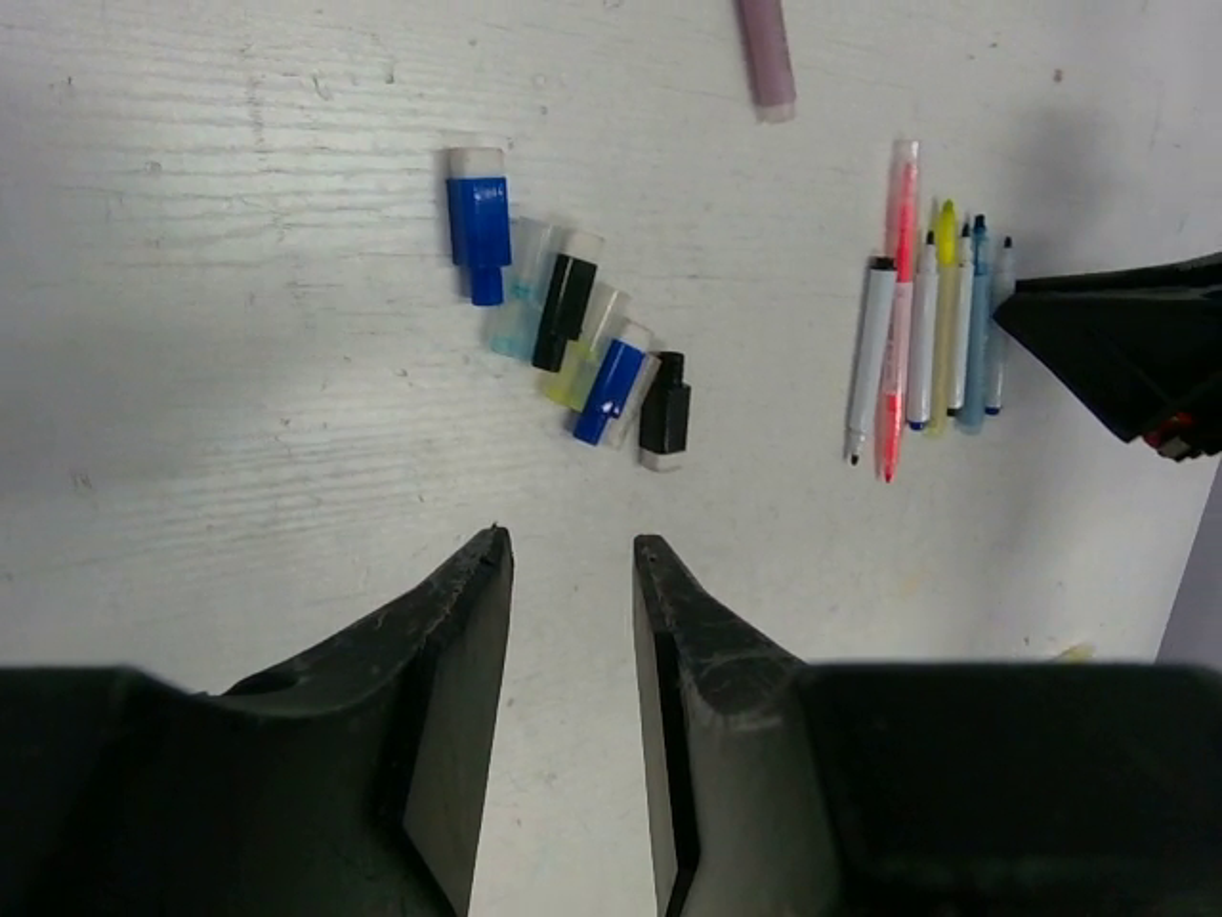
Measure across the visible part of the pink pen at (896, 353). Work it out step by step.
Real size ≈ 14.3 cm
Endpoints: (891, 480), (906, 142)
Size in pixels = √((906 - 891)² + (480 - 142)²) = 338 px
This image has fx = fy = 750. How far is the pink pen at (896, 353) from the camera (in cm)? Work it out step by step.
Depth = focal length × real size / size in pixels = 750 × 14.3 / 338 = 31.7 cm
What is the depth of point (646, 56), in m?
0.219
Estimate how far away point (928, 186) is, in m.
0.307
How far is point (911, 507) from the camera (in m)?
0.373
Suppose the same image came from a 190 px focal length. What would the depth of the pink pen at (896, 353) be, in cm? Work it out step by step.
Depth = focal length × real size / size in pixels = 190 × 14.3 / 338 = 8.0 cm
